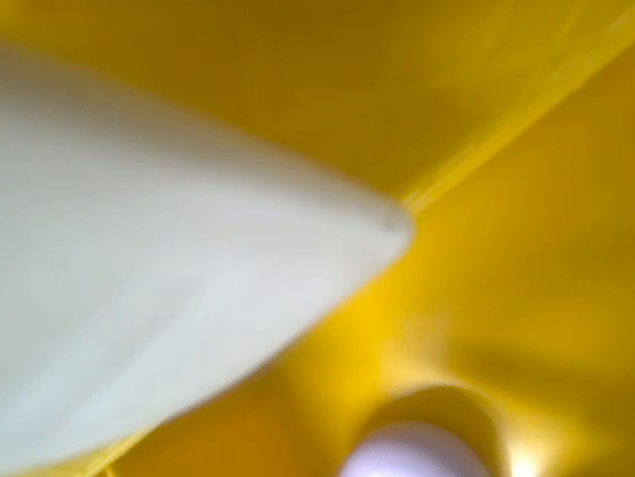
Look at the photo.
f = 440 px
Please report the distance between the lens and the spot at pixel <384, 332>. (in cm) Return JSON.
=> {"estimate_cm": 12.8}
Can you measure the spot at pixel <578, 263> to the spot at pixel <484, 347>? (in cm) Return JSON.
=> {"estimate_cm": 3.2}
The spot at pixel <277, 472> and the spot at pixel <541, 333>: which is further from the camera? Return JSON.
=> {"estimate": "spot at pixel <277, 472>"}
the depth at the spot at pixel <578, 263>? (in cm) Return JSON.
=> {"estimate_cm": 9.7}
From the camera's point of view, is the spot at pixel <225, 448> or the spot at pixel <374, 470> farther away? Return JSON.
=> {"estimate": "spot at pixel <225, 448>"}
What's the camera depth reading for the spot at pixel <484, 347>? (in cm) Return JSON.
=> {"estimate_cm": 11.1}
need distance the spot at pixel <277, 472> to the spot at pixel <384, 332>
(in cm) Return JSON.
=> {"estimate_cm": 5.4}
